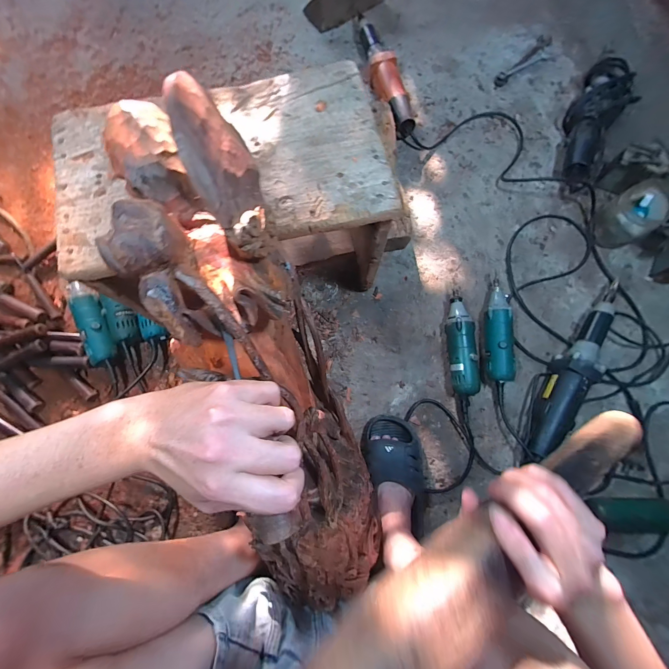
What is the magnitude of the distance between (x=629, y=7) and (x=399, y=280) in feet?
2.964

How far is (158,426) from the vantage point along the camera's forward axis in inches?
8.27

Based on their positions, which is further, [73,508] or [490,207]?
[490,207]

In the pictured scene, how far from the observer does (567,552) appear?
0.215 m

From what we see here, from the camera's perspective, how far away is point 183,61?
0.823 meters

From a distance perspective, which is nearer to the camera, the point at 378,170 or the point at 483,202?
the point at 378,170

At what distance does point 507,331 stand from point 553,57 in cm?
73.9

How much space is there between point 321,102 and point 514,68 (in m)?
0.684

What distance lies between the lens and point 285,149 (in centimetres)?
40.3

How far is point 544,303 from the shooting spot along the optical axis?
0.661 m

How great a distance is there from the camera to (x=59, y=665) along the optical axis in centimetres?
20.9

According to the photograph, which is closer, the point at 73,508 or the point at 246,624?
the point at 246,624

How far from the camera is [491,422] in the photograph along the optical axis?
0.635 metres

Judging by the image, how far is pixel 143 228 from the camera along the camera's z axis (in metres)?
0.212

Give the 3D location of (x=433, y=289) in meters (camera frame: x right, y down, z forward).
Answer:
(0.217, -0.099, 0.678)

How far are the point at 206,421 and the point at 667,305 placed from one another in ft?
2.971

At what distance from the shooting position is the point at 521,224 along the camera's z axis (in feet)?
2.277

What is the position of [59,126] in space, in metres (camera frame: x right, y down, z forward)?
(-0.365, -0.276, 0.410)

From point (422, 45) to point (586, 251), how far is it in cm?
66.6

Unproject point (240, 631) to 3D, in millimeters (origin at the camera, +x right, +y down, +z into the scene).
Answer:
(-105, 331, 344)

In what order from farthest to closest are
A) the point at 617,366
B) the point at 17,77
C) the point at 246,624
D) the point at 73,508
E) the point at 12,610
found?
the point at 17,77
the point at 617,366
the point at 73,508
the point at 246,624
the point at 12,610

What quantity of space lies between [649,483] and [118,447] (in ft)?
2.940

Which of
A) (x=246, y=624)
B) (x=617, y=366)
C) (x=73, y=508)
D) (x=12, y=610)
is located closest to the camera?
(x=12, y=610)
